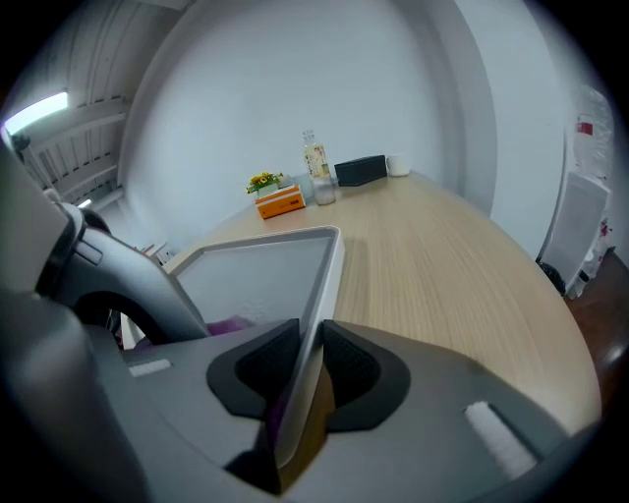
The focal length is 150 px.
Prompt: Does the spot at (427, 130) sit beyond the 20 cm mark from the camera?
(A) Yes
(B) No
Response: (A)

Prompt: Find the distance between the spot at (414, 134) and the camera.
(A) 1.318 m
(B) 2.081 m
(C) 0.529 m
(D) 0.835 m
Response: (C)

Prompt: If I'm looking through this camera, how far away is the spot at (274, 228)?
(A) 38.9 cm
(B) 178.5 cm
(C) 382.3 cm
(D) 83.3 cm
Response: (A)

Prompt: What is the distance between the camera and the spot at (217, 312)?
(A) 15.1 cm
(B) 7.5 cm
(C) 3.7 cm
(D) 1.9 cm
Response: (A)

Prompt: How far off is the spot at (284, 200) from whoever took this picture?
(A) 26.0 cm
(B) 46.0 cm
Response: (B)

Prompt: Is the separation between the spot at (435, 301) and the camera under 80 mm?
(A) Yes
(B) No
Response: (B)

